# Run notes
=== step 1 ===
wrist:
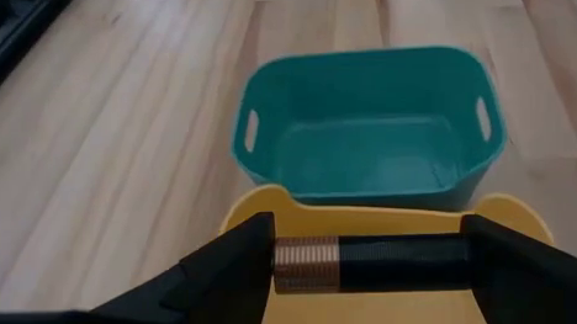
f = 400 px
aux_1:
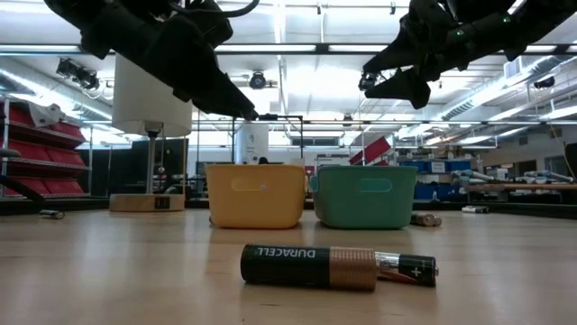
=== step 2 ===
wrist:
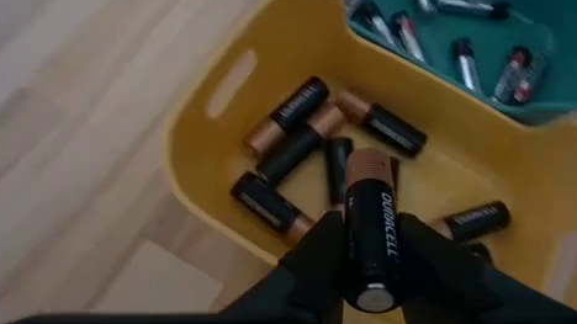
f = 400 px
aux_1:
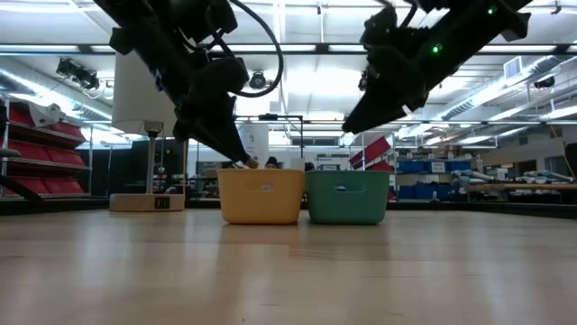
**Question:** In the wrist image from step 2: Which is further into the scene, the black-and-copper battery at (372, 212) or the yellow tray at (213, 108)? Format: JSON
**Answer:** {"estimate": "yellow tray"}

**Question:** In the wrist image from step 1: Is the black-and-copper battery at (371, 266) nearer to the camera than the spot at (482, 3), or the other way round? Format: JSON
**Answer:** {"estimate": "black-and-copper battery at (371, 266)"}

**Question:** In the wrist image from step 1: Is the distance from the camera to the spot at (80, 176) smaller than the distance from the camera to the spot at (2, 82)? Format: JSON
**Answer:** {"estimate": true}

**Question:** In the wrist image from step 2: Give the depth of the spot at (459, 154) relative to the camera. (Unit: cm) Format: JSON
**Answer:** {"estimate_cm": 19.5}

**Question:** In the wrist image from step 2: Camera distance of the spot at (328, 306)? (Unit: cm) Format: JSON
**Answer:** {"estimate_cm": 6.1}

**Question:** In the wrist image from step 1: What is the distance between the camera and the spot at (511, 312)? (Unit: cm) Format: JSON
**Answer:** {"estimate_cm": 7.7}

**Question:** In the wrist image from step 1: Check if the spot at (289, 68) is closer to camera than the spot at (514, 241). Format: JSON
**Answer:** {"estimate": false}

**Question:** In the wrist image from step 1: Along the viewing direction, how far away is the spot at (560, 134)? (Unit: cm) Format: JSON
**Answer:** {"estimate_cm": 26.2}

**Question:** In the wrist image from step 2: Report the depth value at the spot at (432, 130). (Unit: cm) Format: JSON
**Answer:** {"estimate_cm": 19.4}

